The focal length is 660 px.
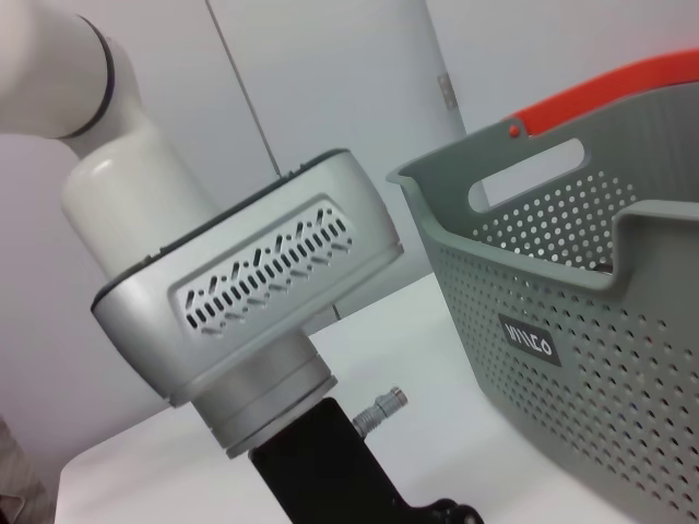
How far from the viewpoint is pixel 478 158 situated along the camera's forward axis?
1.767 feet

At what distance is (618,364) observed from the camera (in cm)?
30.4

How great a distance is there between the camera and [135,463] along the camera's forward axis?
0.712 m

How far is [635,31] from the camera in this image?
1.830 ft

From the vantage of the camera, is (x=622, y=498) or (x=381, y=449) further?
(x=381, y=449)

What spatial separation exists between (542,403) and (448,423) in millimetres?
144

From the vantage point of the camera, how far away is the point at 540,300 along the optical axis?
0.341 meters

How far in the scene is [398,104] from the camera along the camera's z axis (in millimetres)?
859

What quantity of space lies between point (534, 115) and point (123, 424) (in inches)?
24.58

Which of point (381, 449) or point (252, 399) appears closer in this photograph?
point (252, 399)

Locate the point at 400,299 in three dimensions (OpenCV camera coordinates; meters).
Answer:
(0.055, 0.046, 0.835)

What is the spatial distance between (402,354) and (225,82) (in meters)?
0.396

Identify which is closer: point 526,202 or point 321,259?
point 321,259

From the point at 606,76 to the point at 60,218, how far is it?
608mm

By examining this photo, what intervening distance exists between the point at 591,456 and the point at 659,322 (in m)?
0.139

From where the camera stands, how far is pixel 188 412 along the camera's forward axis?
2.569 ft

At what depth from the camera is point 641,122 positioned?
55.2 centimetres

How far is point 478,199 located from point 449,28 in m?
0.230

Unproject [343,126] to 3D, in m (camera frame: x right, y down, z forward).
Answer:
(-0.017, -0.178, 0.853)

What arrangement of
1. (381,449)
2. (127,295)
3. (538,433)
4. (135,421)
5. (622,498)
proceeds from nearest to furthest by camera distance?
(127,295) < (622,498) < (538,433) < (381,449) < (135,421)

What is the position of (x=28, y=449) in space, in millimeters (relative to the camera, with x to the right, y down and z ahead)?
(-403, 228, 821)

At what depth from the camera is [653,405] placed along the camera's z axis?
11.56 inches

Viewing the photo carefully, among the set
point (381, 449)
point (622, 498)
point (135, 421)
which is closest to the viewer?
point (622, 498)
